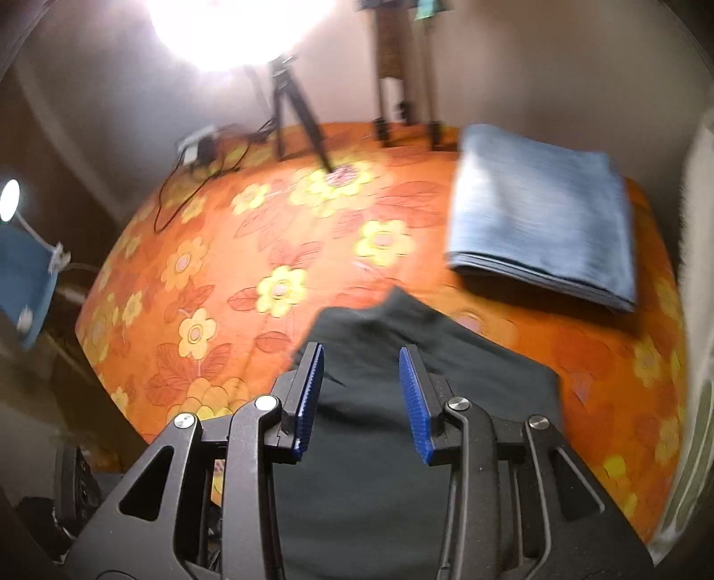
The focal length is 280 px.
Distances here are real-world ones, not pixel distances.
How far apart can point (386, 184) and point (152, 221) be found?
54.4 cm

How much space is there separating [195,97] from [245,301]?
59.5cm

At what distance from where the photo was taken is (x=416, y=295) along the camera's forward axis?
285mm

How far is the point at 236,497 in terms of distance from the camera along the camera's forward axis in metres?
0.04

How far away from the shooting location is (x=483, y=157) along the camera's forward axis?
0.32 m

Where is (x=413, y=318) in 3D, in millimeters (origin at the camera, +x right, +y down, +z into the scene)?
(49, 32, 239)

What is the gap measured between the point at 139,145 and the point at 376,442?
1159 mm

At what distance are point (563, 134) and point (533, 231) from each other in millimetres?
287

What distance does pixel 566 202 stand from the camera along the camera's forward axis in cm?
26.3

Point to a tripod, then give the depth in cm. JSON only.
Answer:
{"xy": [307, 119], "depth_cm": 36.0}

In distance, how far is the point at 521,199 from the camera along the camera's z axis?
0.28m

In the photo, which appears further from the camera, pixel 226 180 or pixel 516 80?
pixel 226 180

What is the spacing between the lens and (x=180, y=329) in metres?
0.32

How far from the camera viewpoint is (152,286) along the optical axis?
38.3cm

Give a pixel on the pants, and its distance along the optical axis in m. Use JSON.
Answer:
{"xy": [402, 424], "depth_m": 0.187}

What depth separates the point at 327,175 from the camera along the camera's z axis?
0.41 meters

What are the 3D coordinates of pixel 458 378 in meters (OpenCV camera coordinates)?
(0.081, 0.077, 0.200)

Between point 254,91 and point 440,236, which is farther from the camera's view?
point 254,91

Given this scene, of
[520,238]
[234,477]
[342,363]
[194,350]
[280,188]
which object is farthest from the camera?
[280,188]
